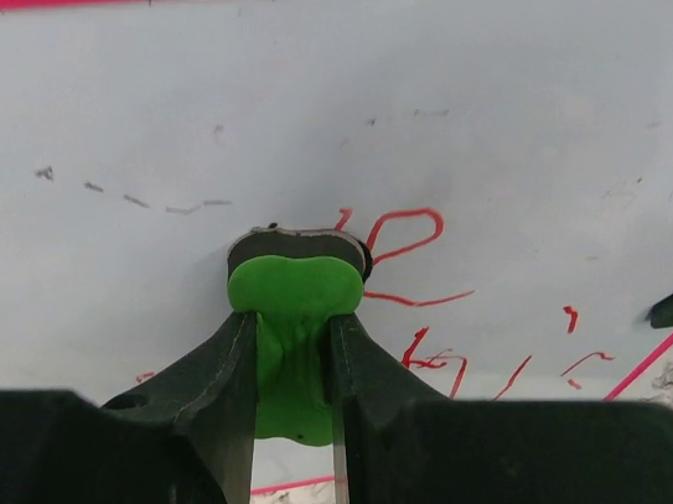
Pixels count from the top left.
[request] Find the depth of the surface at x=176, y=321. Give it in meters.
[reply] Approximately 0.154 meters
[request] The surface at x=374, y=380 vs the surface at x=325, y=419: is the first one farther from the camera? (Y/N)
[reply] N
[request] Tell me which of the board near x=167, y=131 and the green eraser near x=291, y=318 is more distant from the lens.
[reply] The green eraser
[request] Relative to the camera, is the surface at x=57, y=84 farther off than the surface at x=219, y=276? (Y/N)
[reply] N
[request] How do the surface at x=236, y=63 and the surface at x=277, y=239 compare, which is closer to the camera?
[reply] The surface at x=236, y=63
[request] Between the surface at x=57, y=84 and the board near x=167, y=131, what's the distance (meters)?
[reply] Approximately 0.023 meters
